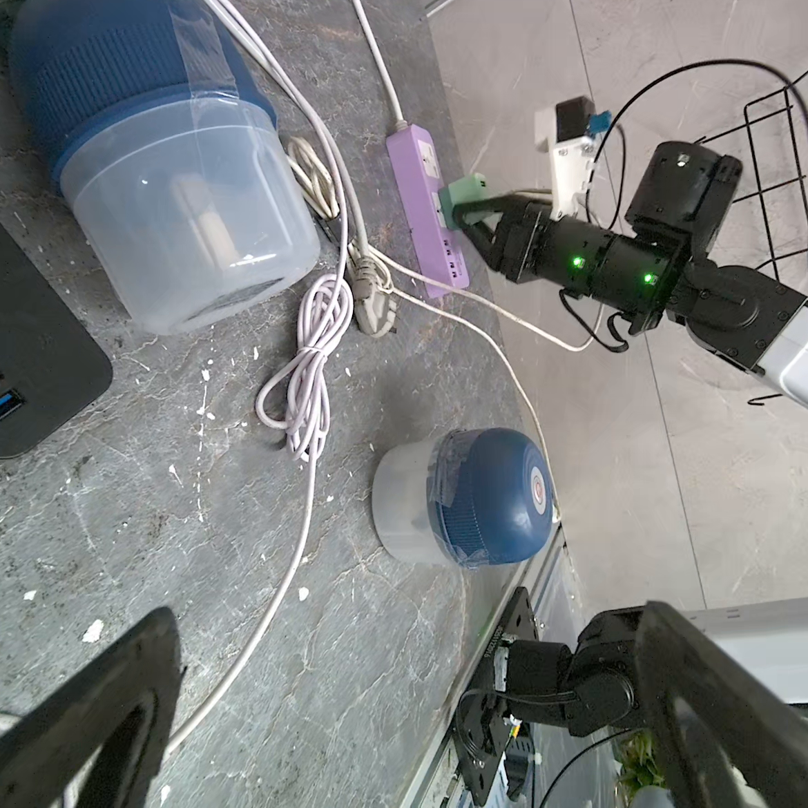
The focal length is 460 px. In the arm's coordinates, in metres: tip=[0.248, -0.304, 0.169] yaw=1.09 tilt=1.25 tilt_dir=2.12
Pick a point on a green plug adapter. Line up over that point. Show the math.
Green plug adapter: pixel (464, 190)
Spot straight below the gripper: (60, 635)
Error right in the image ≈ 0.212 m
Error up in the image ≈ 0.363 m
Image right, in the arm's axes = (cos(yaw), sin(yaw)) = (cos(1.09), sin(1.09)) = (0.462, 0.887)
Image up, in the arm's axes = (-sin(yaw), cos(yaw)) = (-0.887, 0.462)
Move = error right · image right + error up · image up = 0.212 · (0.462, 0.887) + 0.363 · (-0.887, 0.462) = (-0.224, 0.356) m
Target = tip + move = (0.248, -0.304) + (-0.224, 0.356) = (0.024, 0.052) m
Length of the move = √((-0.224)² + 0.356²) = 0.421 m
Already lined up (within 0.02 m)? 0.421 ≥ 0.02, so no
